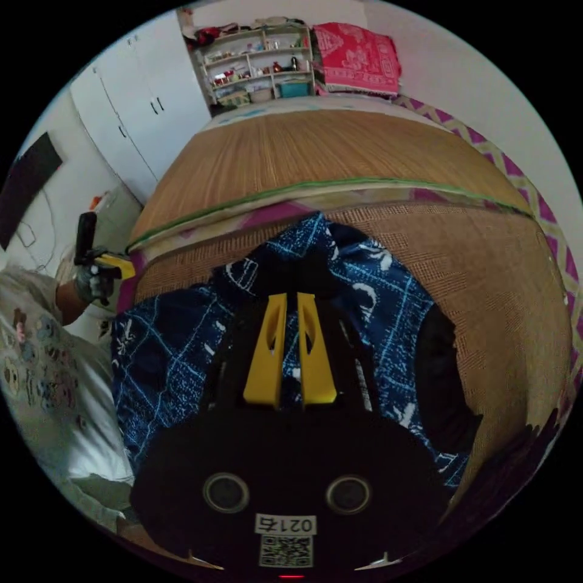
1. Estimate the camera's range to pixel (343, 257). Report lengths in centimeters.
26.6 cm
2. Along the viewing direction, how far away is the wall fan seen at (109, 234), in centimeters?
not in this picture
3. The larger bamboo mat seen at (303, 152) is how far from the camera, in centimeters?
43.3 cm
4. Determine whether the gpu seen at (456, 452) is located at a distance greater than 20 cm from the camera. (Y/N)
not visible
